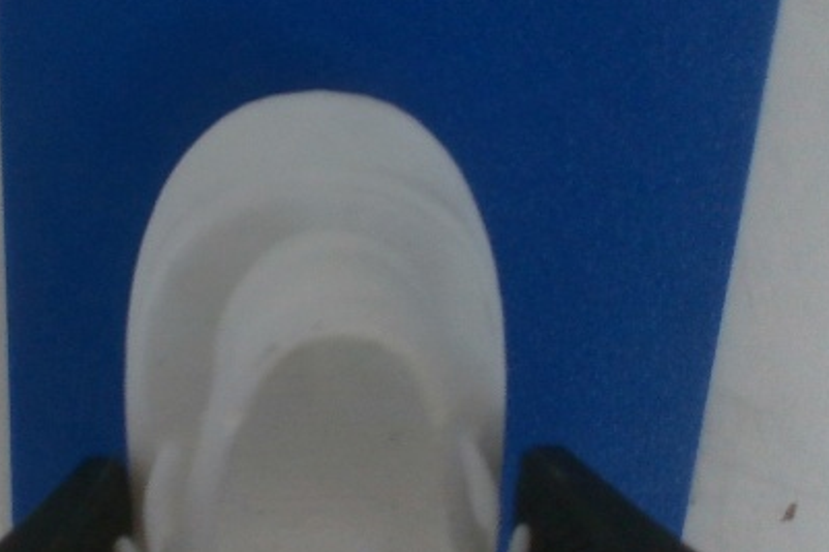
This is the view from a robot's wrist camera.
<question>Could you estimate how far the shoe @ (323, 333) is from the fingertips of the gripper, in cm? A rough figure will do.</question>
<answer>Something like 3 centimeters.</answer>
